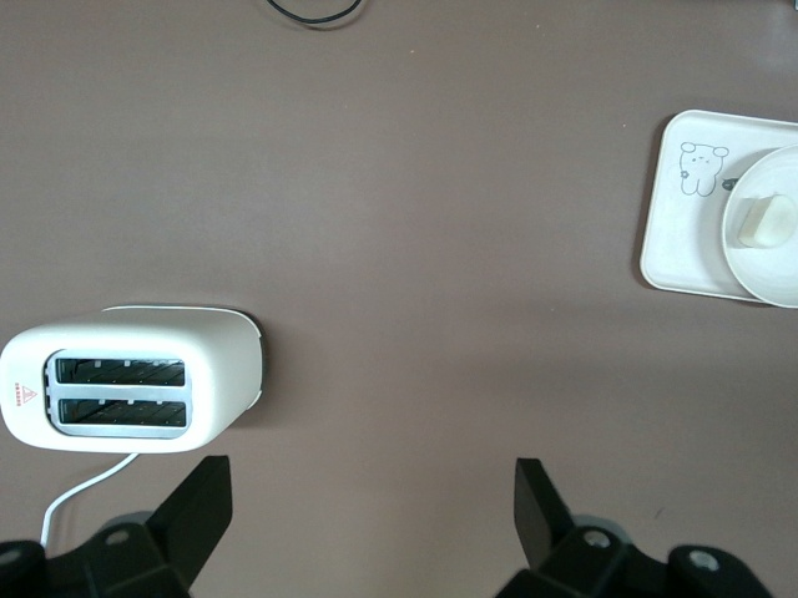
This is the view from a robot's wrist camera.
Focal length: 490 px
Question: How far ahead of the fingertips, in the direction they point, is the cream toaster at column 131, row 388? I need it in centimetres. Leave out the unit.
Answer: 32.9

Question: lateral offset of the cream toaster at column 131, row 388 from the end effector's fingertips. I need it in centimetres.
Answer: left 27.1

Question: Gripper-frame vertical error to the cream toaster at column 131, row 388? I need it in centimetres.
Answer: down 5.4

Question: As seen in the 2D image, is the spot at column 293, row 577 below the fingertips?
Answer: yes

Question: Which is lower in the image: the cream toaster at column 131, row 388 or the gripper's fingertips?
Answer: the gripper's fingertips

